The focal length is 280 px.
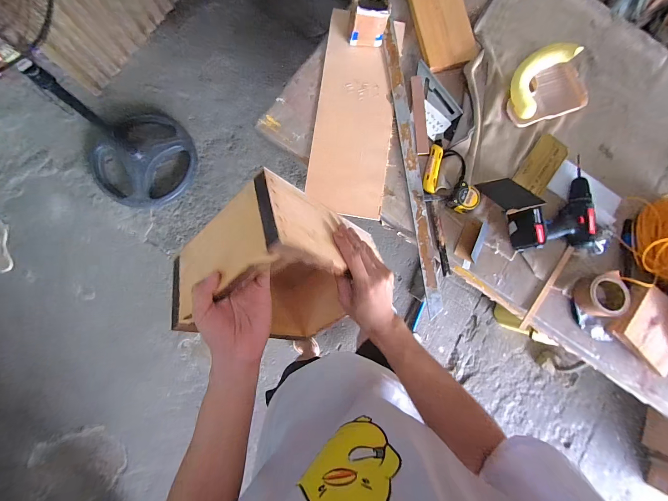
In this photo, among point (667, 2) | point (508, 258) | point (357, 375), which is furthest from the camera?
point (667, 2)

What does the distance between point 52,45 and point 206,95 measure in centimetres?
61.8

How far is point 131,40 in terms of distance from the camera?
143.3 cm

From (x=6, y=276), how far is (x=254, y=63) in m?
1.602

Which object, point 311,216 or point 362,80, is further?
point 362,80

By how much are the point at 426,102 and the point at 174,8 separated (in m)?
1.630

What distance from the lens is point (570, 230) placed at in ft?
2.341

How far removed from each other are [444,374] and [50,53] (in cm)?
192.9

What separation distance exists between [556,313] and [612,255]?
21.6 cm

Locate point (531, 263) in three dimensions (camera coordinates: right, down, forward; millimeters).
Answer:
(501, 33, 722)

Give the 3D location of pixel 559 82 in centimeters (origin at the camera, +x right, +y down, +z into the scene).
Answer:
(62.5, -46.5, 78.8)

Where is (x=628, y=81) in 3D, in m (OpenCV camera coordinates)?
(0.856, -0.492, 0.827)

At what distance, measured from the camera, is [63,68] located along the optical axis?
4.303 ft

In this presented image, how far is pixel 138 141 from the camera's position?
1.356 m

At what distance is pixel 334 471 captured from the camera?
0.262 m

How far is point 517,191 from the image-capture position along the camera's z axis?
2.377 ft

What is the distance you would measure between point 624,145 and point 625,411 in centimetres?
153.9

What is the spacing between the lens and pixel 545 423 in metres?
1.466

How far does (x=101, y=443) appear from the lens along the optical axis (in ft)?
4.260

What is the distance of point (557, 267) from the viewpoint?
72.6 centimetres

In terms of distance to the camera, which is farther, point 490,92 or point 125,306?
point 125,306

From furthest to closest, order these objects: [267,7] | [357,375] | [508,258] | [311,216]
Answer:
[267,7] → [508,258] → [357,375] → [311,216]
